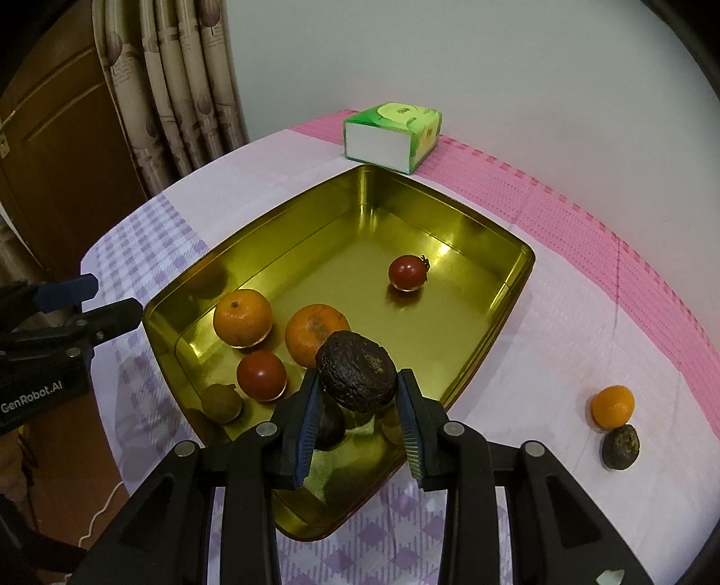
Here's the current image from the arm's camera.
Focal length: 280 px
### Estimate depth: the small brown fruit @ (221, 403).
About 14.4 cm

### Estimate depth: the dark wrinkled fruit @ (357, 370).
About 10.6 cm

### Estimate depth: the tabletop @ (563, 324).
About 19.8 cm

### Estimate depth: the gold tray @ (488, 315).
About 20.2 cm

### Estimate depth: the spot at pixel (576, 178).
About 28.1 cm

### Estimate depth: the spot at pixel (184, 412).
About 11.0 cm

